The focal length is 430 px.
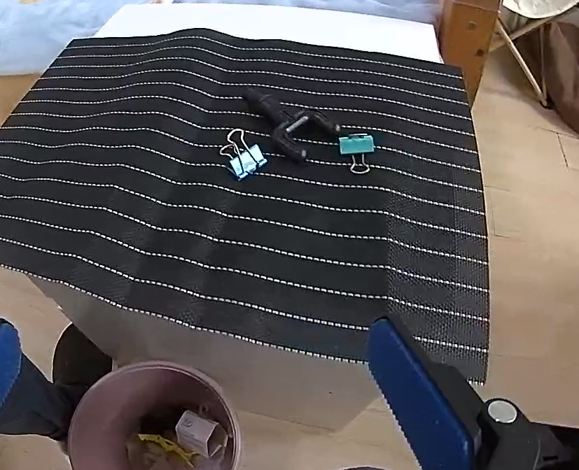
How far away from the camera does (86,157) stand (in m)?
0.31

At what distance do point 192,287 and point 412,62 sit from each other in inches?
11.75

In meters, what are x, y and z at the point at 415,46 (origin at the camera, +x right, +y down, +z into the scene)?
(0.139, -0.188, 0.403)

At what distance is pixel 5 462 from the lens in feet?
1.87

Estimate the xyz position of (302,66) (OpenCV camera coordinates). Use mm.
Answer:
(16, -154, 378)

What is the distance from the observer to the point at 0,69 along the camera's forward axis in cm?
60.7

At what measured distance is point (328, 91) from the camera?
1.171 feet

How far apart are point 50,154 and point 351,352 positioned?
284mm

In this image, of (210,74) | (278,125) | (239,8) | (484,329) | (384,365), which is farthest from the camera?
(239,8)

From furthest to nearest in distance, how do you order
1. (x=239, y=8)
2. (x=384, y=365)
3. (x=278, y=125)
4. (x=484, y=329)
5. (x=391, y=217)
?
(x=239, y=8)
(x=278, y=125)
(x=391, y=217)
(x=484, y=329)
(x=384, y=365)

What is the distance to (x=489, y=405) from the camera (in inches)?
3.12

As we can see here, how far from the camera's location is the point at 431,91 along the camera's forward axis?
361mm

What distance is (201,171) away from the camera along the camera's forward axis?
30.5cm

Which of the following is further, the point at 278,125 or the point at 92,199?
the point at 278,125

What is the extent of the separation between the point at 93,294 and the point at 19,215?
10.3 cm

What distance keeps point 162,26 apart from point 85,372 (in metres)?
0.53

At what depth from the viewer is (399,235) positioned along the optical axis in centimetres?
27.5

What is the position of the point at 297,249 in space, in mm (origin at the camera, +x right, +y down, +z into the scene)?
(5, 9, 270)

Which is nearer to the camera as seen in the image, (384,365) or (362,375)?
(384,365)

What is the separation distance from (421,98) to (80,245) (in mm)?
301

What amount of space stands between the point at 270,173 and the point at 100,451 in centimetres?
45.7

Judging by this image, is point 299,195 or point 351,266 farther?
point 299,195

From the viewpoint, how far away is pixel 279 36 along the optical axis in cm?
41.1
